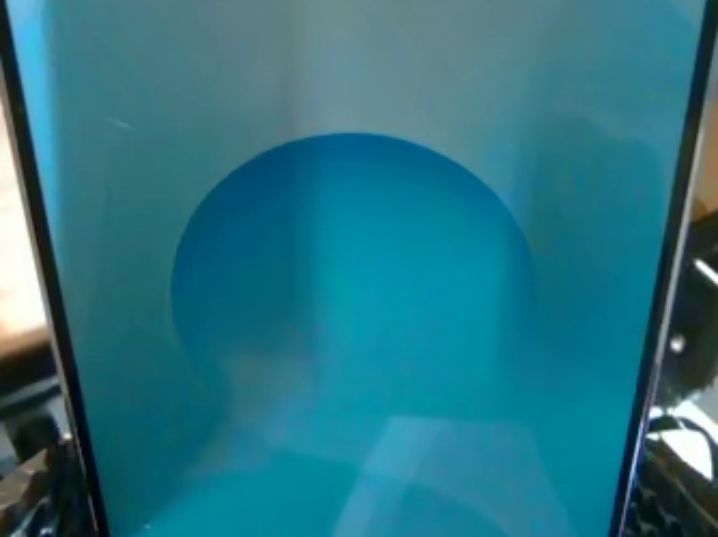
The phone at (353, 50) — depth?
~72 mm
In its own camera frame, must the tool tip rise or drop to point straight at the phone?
up
